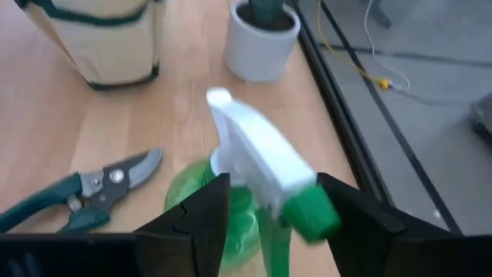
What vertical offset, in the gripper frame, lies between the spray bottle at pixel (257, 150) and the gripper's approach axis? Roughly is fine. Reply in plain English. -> About 2 centimeters up.
